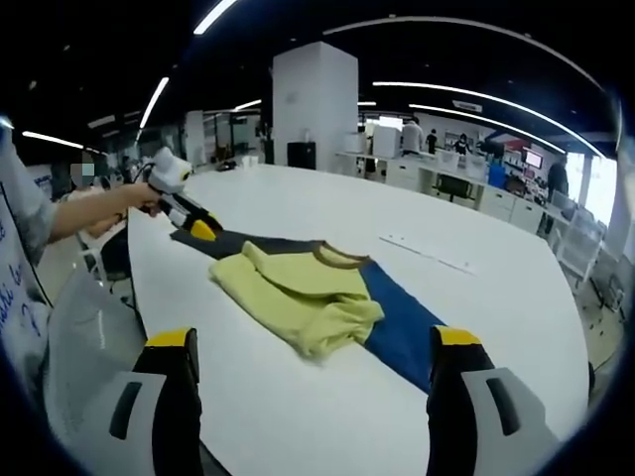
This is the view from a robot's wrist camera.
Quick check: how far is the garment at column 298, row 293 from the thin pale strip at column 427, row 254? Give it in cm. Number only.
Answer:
34.0
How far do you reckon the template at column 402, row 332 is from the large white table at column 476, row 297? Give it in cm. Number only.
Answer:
21.0
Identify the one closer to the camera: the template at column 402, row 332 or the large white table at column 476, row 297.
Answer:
template
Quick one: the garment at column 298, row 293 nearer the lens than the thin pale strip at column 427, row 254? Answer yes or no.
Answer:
yes
